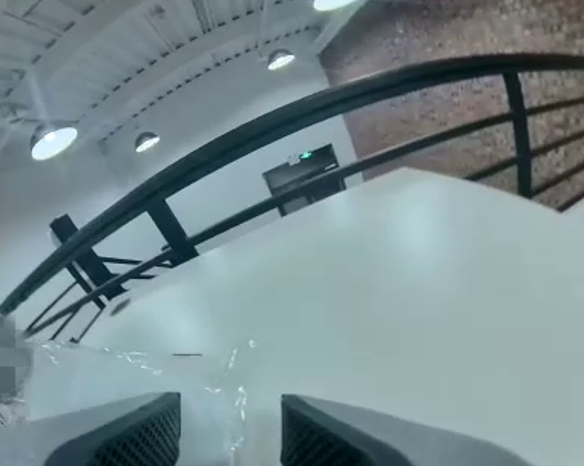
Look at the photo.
Give me the depth of the point at (209, 111). I need it in meters. Use a full sentence. Answer: In this image, the depth of the point at (209, 111) is roughly 5.05 metres.
Please tell me the depth of the point at (393, 365) as seen from the camera. I need it in meters. Use a full sentence. Answer: The point at (393, 365) appears at a camera distance of 0.15 metres.
Is the separation between the point at (129, 135) and the camera under 3 metres? Answer: No.
What depth does the camera see the point at (295, 161) at? I need it in meters. Use a full sentence. Answer: The image puts the point at (295, 161) at a depth of 6.19 metres.
Judging from the image, how far is the point at (129, 135) from the point at (138, 161)? I need it in meters. Use a full sentence. Answer: The vector from the point at (129, 135) to the point at (138, 161) has a length of 0.68 metres.
How far from the point at (209, 111) is the point at (180, 92)? I need it in meters. Use a full sentence. Answer: The point at (209, 111) lies at a distance from the point at (180, 92) of about 0.81 metres.
When you look at this picture and think about how far things are from the camera, which would you say is nearer, the point at (327, 155) or the point at (138, 161)? Use a full sentence. Answer: Between the point at (327, 155) and the point at (138, 161), the one closer to the camera is the point at (138, 161).
Report the point-to-point distance between the point at (393, 365) and the point at (295, 161). I need it in meters. Use a full sentence. Answer: A string stretched from the point at (393, 365) to the point at (295, 161) would measure 6.35 metres.
